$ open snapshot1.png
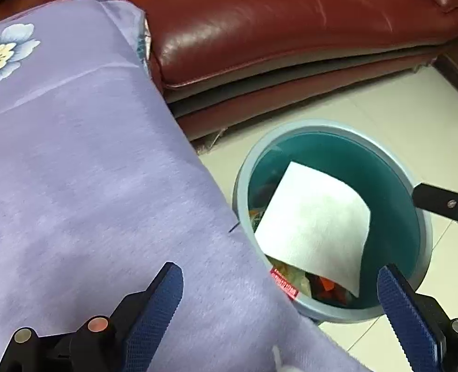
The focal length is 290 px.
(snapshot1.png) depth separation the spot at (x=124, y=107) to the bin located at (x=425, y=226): 5.5 cm
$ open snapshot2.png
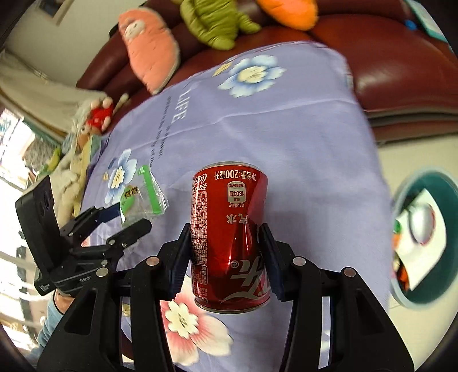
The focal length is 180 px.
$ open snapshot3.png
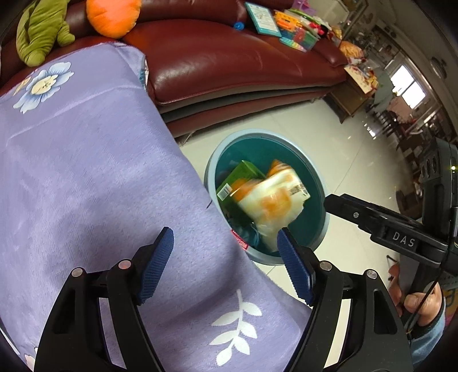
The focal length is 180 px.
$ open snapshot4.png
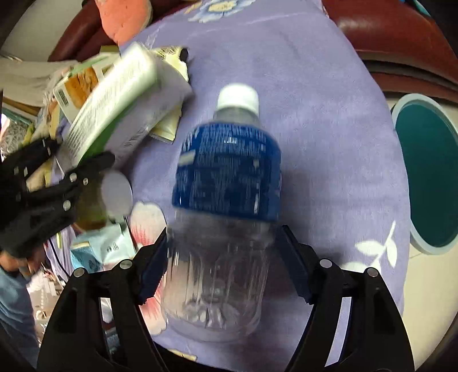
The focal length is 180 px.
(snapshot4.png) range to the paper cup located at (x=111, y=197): 16.4 cm
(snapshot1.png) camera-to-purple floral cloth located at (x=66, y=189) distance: 17.6 cm
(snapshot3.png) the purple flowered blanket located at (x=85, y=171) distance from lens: 12.5 cm
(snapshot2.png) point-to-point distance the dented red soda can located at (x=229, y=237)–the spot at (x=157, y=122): 41.0 cm
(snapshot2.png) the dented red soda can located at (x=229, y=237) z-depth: 9.4 cm
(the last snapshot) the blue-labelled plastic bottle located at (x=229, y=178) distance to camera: 8.7 cm
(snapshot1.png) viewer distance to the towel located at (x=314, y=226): 29.9 cm
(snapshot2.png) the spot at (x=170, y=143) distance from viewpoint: 34.4 cm
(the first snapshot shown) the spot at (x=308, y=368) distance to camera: 14.1 cm
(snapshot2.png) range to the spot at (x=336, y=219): 15.7 cm
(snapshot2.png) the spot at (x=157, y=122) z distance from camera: 41.2 cm
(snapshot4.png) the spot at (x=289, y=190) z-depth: 12.5 cm
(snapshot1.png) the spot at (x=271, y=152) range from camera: 31.2 cm
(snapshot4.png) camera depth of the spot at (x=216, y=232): 8.8 cm
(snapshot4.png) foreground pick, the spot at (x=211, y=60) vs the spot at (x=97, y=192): the spot at (x=97, y=192)
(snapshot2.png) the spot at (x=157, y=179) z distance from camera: 32.3 cm
